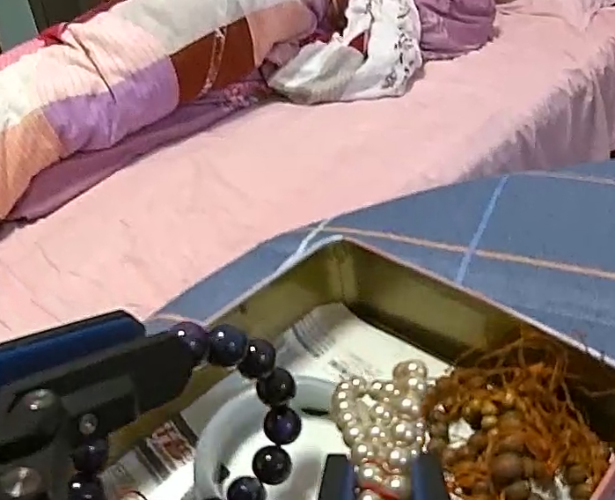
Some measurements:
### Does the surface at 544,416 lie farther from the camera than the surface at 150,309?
No.

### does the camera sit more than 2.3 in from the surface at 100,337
Yes.

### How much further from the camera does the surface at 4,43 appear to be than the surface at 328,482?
111.8 in.

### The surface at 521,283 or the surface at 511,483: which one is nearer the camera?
The surface at 511,483.

